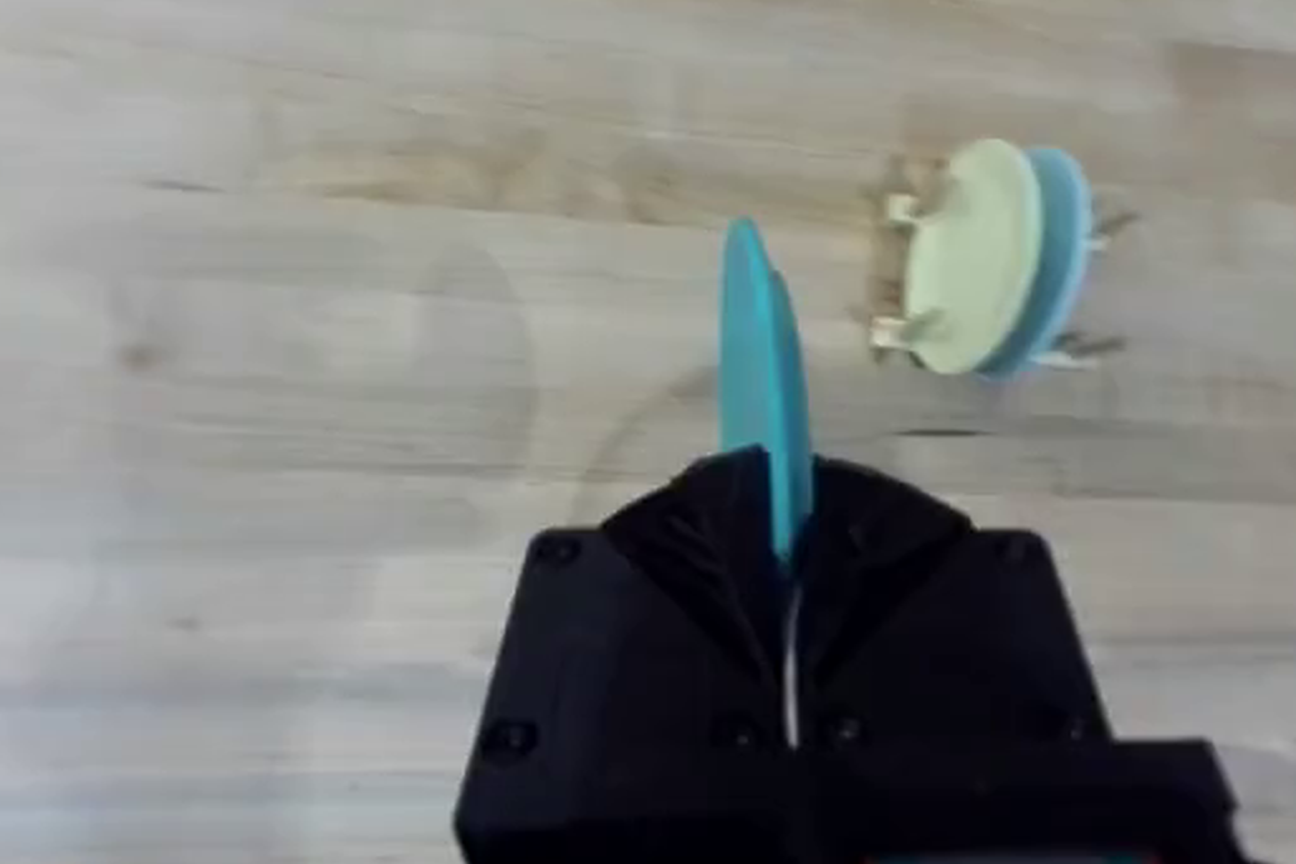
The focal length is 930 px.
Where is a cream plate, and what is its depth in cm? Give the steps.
Position in the image: (966, 253)
Opposite edges: (961, 369), (985, 143)
Size in pixels = √((985 − 961)² + (369 − 143)²) = 227 px
Physical size ≈ 10.9 cm
Depth = focal length × physical size / size in pixels = 930 × 10.9 / 227 = 44.7 cm
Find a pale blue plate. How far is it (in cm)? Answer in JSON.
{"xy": [1059, 253], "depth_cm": 41.1}
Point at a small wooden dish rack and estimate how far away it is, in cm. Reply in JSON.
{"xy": [908, 276], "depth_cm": 50.4}
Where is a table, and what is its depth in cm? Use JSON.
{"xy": [339, 347], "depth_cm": 46.1}
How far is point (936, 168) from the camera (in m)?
0.519
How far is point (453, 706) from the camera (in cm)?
46.3
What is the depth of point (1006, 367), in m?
0.440
